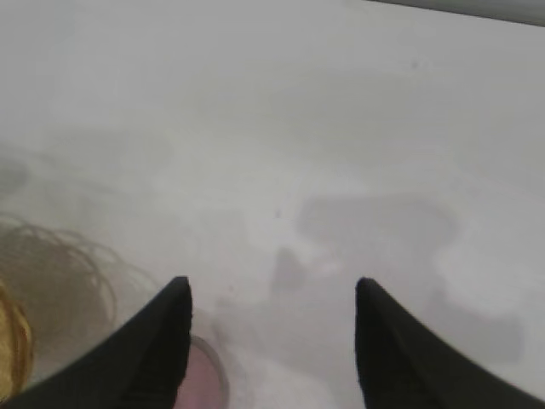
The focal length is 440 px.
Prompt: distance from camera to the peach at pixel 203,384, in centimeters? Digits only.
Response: 22.4

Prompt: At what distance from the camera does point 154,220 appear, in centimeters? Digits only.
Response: 26.7

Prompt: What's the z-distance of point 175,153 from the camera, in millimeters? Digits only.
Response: 275

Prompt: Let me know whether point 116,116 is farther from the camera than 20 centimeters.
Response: Yes

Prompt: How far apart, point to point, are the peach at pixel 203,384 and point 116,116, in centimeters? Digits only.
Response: 17.6

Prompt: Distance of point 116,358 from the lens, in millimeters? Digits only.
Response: 80

